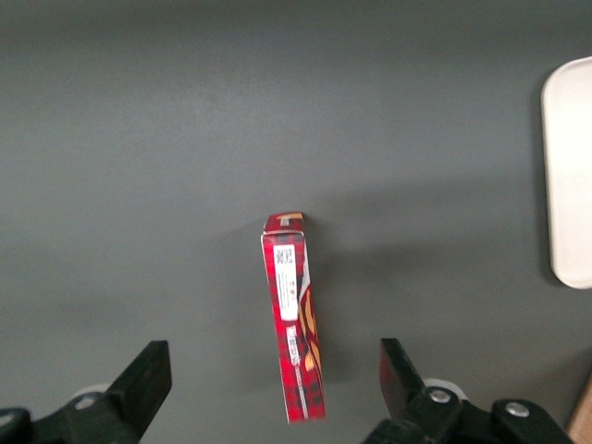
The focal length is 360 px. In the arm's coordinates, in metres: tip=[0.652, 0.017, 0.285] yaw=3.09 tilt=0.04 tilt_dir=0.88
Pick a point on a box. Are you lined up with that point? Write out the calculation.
Box: at (282, 238)
Where the gripper would land: (288, 250)
Gap right in the picture ≈ -0.005 m
Gap up in the picture ≈ 0.012 m
Picture right, in the arm's axes = (cos(yaw), sin(yaw)) = (cos(3.09), sin(3.09)) = (-0.999, 0.052)
Picture up, in the arm's axes = (-sin(yaw), cos(yaw)) = (-0.052, -0.999)
Move = gap right * picture right + gap up * picture up = -0.005 * (-0.999, 0.052) + 0.012 * (-0.052, -0.999) = (0.004, -0.012) m
New position = tip + move = (0.652, 0.017) + (0.004, -0.012) = (0.656, 0.005) m
Distance to move = sqrt(0.004^2 + (-0.012)^2) = 0.013 m
Lined up (within 0.02 m)? 0.013 < 0.02, so yes
